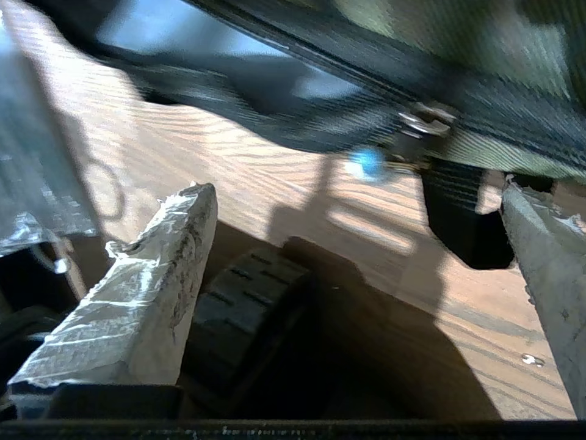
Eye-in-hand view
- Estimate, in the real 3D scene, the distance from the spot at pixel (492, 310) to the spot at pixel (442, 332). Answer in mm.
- Around 53 millimeters
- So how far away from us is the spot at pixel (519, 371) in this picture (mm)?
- Around 305 millimeters
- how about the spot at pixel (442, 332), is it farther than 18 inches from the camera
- No
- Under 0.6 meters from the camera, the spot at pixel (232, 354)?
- Yes
